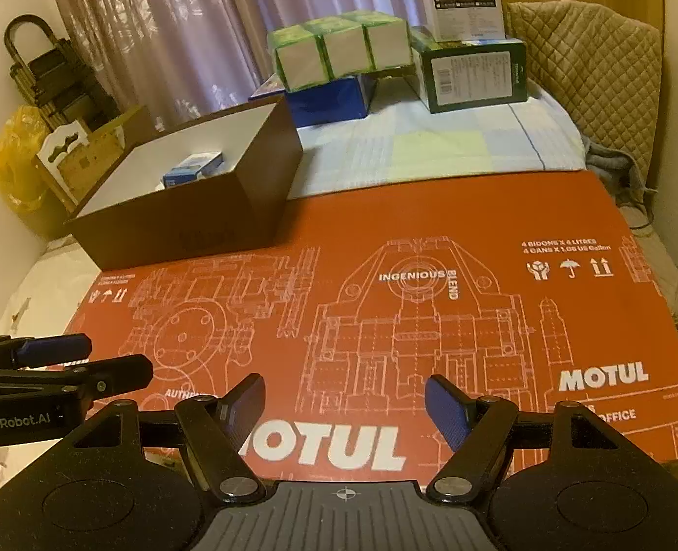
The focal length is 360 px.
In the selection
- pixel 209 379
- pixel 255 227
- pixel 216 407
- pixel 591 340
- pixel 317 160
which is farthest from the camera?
pixel 317 160

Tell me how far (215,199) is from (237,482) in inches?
15.55

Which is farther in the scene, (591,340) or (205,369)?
(205,369)

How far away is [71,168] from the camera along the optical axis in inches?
46.37

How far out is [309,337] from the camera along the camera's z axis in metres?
0.348

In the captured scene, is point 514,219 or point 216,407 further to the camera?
point 514,219

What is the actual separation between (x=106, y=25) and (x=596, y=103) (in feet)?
7.177

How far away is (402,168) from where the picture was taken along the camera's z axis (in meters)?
0.508

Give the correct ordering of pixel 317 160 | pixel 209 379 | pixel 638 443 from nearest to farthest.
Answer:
pixel 638 443 < pixel 209 379 < pixel 317 160

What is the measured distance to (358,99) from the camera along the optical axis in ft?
2.087

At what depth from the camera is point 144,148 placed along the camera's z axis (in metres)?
0.624

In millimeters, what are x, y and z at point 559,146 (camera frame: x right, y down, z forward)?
(339, -205, 467)

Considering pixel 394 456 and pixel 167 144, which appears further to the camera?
pixel 167 144

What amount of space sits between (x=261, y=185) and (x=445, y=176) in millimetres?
245

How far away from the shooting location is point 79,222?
17.99 inches

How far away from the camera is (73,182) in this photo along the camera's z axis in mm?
1223

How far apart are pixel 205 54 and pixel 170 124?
1.591 ft

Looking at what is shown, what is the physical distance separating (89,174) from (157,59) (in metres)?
0.775

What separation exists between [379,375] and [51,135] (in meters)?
1.757

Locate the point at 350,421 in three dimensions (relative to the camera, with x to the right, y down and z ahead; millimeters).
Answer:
(9, 117, 278)

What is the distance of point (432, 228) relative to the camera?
0.412m

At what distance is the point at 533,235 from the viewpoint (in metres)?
0.365

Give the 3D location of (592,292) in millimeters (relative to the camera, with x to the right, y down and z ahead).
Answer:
(247, 14, 295)
